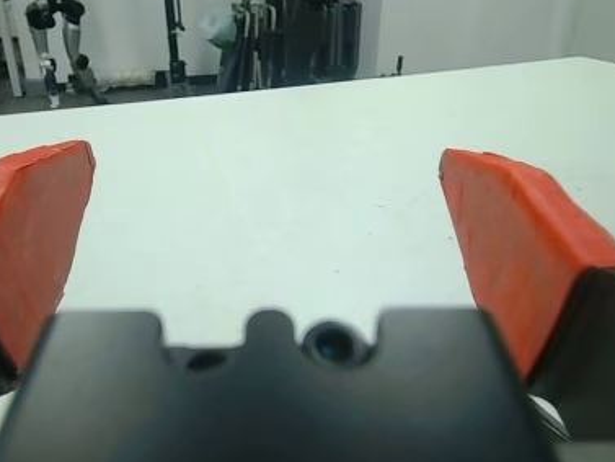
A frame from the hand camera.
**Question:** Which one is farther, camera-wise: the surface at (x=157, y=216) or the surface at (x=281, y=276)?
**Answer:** The surface at (x=157, y=216).

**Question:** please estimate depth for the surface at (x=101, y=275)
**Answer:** 11.3 inches.

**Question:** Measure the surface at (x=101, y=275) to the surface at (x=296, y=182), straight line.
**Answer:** 7.6 inches.

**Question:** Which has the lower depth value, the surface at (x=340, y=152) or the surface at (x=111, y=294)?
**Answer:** The surface at (x=111, y=294).

